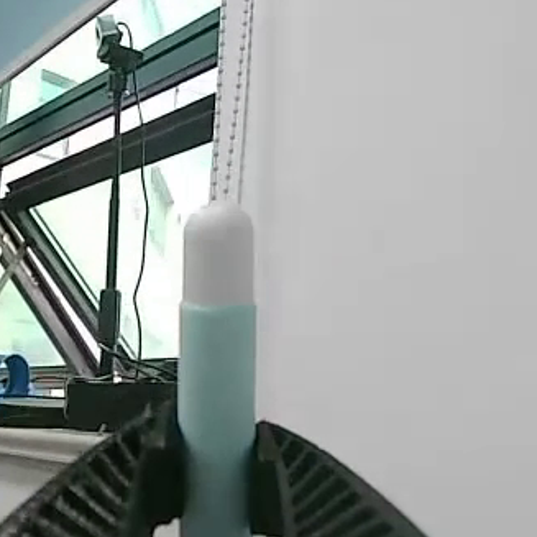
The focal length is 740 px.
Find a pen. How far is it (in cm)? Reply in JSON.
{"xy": [215, 362], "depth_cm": 11.8}
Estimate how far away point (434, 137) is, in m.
0.535
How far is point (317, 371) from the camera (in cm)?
58.8
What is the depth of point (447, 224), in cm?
52.0
